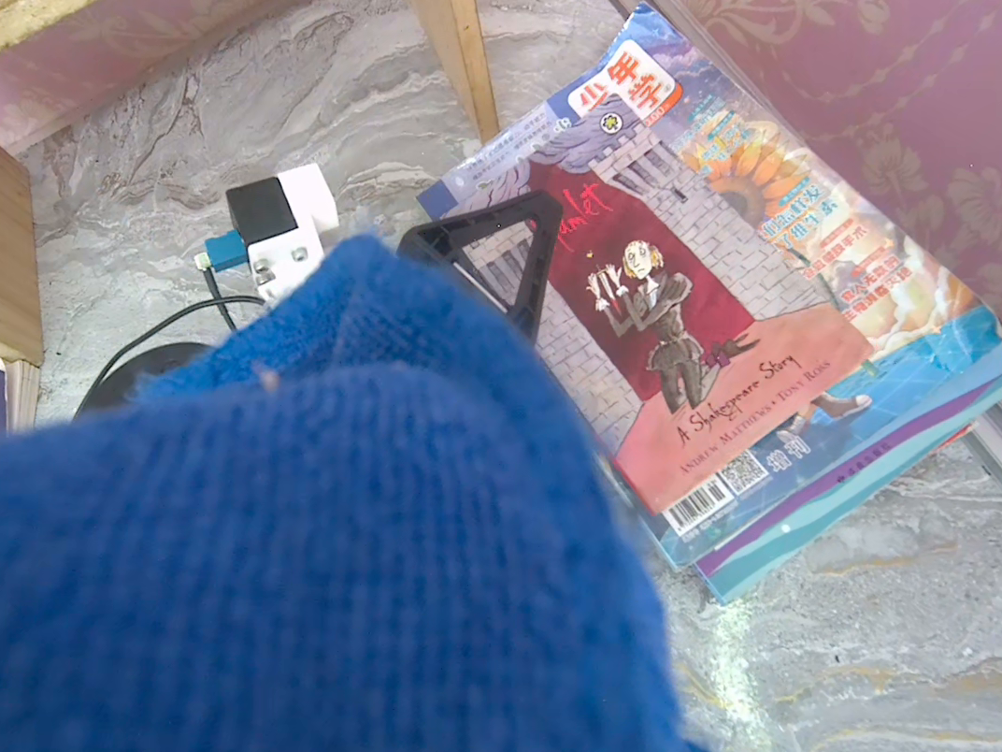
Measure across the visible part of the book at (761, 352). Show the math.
Physical size ≈ 28.0 cm
Opposite edges: (545, 102), (878, 488)
Size in pixels = sqrt((878 - 545)^2 + (488 - 102)^2) = 510 px
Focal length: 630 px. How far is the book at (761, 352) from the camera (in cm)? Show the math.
Distance from the camera = focal length * physical size / size in pixels = 630 * 28.0 / 510 = 34.6 cm
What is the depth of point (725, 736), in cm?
30.7
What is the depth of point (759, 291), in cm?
32.9
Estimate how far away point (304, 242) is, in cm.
29.0
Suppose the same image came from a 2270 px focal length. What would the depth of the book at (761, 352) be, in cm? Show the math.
Distance from the camera = focal length * physical size / size in pixels = 2270 * 28.0 / 510 = 124.6 cm
